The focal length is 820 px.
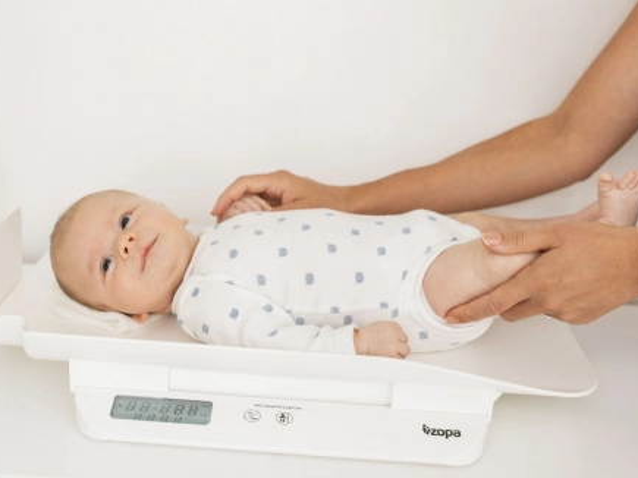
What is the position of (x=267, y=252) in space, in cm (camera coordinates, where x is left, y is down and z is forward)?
(6, 2, 103)

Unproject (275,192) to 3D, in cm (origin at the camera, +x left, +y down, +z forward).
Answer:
(7, -7, 122)

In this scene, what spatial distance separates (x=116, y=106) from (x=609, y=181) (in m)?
0.76

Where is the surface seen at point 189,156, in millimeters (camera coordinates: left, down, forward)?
(216, -139, 1362)

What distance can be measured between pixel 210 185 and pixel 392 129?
0.32 metres

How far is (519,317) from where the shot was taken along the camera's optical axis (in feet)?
3.21

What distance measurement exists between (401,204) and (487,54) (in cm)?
27

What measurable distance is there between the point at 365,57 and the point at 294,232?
1.27 feet

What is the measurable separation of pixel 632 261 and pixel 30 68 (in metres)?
0.96

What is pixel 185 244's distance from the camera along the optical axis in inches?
42.5

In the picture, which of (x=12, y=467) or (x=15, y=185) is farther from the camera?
(x=15, y=185)

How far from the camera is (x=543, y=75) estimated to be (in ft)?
4.29

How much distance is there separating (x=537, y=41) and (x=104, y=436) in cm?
87

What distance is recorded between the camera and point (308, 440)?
0.90 meters

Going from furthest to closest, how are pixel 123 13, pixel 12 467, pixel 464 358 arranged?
pixel 123 13 → pixel 464 358 → pixel 12 467

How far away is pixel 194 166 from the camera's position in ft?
4.49

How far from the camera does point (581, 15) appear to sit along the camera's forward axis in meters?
1.28

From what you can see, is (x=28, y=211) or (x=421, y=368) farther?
(x=28, y=211)

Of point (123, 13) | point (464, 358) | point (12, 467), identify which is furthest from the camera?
point (123, 13)

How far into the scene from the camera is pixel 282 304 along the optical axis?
1007 mm

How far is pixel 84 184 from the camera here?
137cm

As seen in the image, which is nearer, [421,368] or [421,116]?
[421,368]

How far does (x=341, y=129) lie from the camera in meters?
1.35
